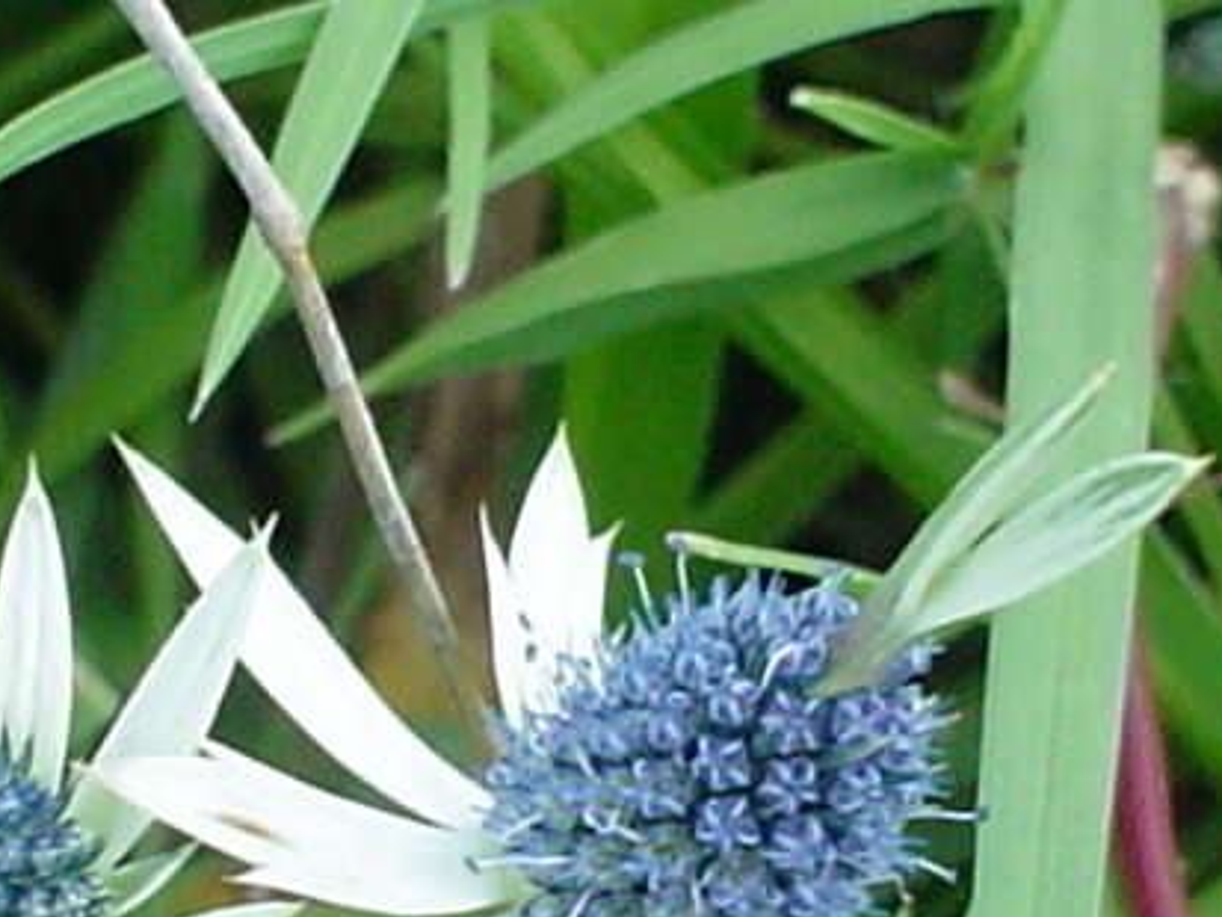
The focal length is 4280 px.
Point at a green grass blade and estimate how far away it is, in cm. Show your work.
Pixel: (684, 261)
Endpoints: (276, 433), (951, 178)
Size in the image = √((951 − 276)² + (433 − 178)²) = 722 px
Real size ≈ 2.4 cm
Distance from the camera = focal length × real size ÷ size in the image = 4280 × 2.4 ÷ 722 = 14.2 cm
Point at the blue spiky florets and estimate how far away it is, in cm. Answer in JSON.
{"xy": [711, 797], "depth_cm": 11.3}
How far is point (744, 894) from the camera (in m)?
0.11
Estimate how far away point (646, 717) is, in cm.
11.3
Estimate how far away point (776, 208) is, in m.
0.14
